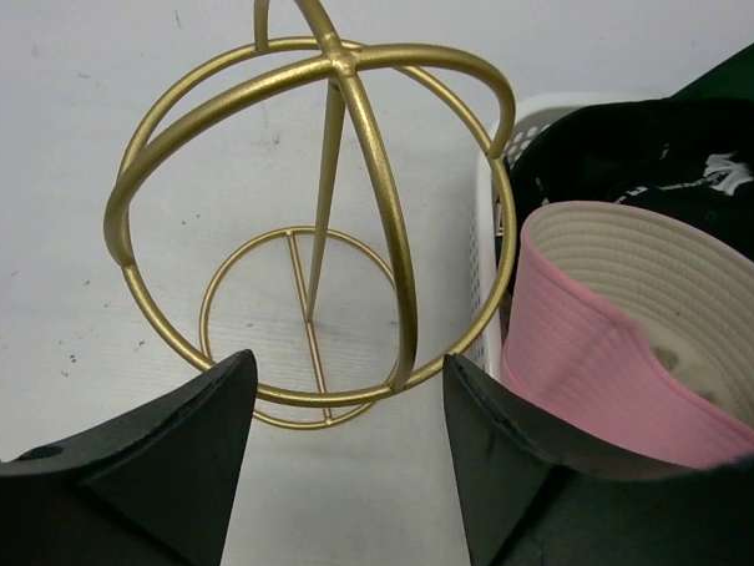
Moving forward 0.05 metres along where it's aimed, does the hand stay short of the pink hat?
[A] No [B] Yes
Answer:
[B]
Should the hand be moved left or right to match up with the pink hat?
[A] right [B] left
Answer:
[A]
